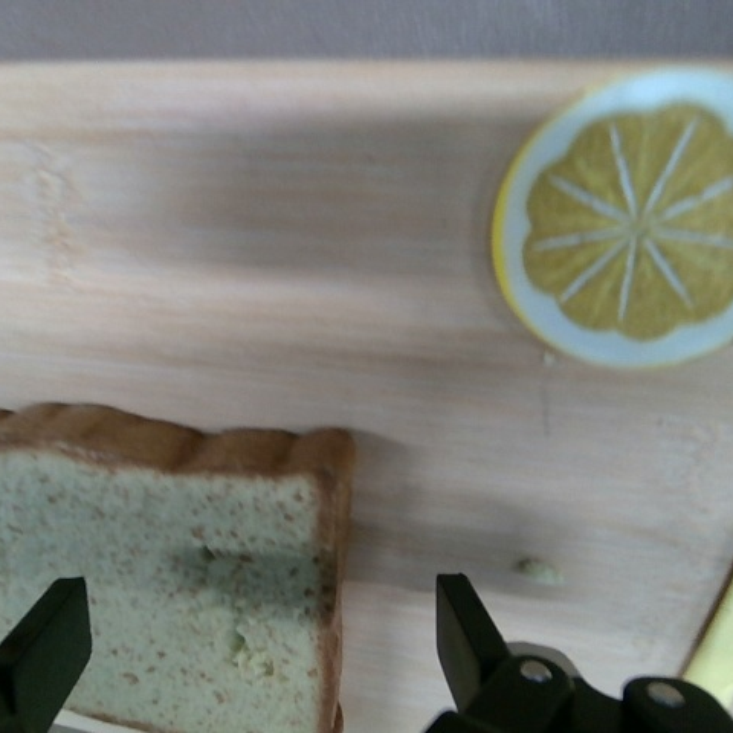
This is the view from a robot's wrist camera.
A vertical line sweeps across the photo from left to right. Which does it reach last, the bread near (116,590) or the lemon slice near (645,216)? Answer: the lemon slice
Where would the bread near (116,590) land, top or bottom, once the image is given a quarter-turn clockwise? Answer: top
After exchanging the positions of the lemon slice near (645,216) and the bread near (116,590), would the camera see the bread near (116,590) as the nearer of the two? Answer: yes
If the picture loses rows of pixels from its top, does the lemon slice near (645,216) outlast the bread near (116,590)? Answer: no
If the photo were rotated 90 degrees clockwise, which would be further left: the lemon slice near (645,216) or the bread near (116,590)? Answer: the bread
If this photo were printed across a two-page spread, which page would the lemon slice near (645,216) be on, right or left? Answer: right
